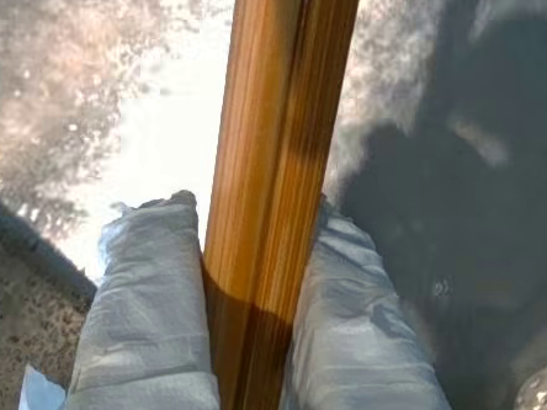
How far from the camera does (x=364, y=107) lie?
392 millimetres

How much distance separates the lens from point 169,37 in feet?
1.296

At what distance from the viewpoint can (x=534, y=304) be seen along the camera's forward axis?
1.275 feet

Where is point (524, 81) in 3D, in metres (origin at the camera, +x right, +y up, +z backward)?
(0.113, 0.056, -0.389)

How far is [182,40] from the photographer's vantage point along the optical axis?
1.295 feet

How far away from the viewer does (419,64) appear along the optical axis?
0.391 meters

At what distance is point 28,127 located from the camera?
39.8cm

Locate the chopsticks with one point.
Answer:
[290, 105]

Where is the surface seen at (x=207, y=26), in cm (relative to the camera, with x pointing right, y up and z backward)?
(-3.4, 8.7, -39.5)

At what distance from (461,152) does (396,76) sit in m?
0.047

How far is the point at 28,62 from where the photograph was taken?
0.398 m

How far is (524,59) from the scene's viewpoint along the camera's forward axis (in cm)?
38.9
